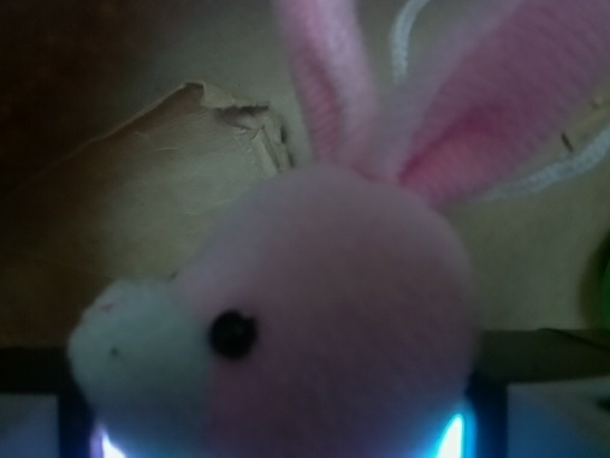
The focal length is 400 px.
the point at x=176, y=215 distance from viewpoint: 4 in
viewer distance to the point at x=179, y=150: 4 in
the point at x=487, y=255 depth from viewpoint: 4 in
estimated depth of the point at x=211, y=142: 4 in
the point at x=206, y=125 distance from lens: 4 in
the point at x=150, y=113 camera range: 4 in
